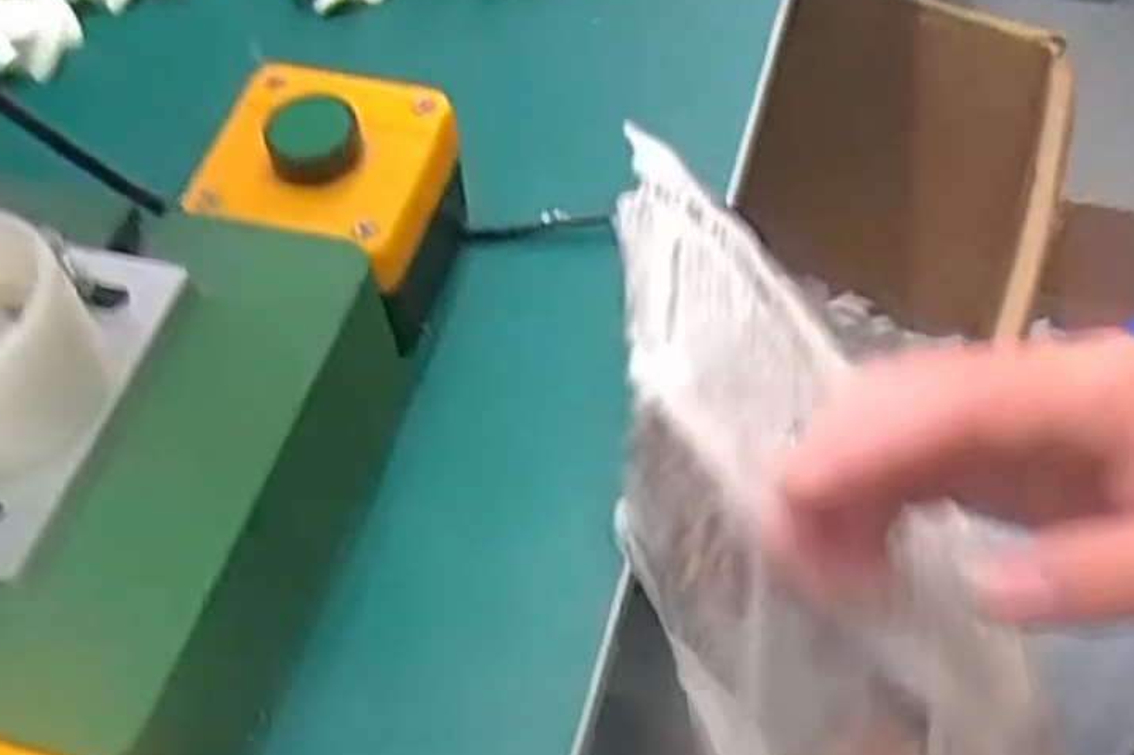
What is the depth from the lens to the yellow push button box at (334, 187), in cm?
40.3
